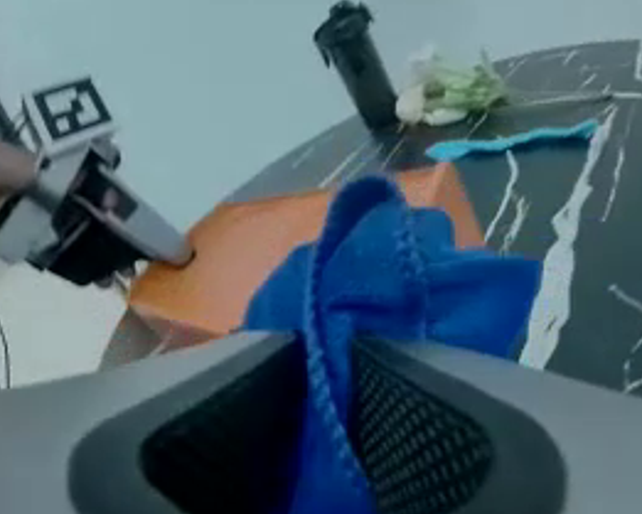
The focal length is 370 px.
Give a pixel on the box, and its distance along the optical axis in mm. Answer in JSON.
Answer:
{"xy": [242, 237], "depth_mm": 298}

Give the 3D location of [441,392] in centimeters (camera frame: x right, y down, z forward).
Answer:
(2.6, 3.0, 8.0)

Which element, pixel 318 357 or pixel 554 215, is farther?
pixel 554 215

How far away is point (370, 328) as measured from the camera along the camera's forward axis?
0.111 m

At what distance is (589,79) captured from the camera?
1.180 feet

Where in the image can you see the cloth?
(387, 281)

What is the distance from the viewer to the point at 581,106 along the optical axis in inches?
12.79

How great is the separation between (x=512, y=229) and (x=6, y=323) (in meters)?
1.033

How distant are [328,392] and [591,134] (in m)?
0.335

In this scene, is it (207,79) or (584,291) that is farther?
(207,79)

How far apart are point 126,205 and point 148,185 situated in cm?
66.0

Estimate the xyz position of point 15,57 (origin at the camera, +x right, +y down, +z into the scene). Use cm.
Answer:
(-68.0, -38.9, 59.7)

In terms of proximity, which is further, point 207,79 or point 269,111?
point 269,111

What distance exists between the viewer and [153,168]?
2.834 feet

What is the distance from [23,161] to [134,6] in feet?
2.802

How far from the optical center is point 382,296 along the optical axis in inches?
4.32

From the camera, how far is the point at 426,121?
0.486 metres

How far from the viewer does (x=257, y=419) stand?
9.7 cm

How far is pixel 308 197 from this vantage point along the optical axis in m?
0.298
